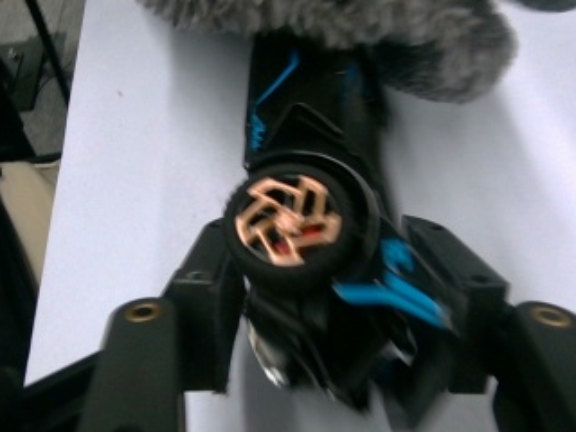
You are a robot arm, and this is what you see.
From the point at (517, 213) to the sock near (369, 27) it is 8 cm.
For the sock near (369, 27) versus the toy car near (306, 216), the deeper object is the sock.
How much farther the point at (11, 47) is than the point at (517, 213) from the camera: 105 cm.
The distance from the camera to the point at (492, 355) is 7 cm.
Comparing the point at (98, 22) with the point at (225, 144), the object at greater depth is the point at (98, 22).
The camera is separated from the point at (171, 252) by 13 cm.
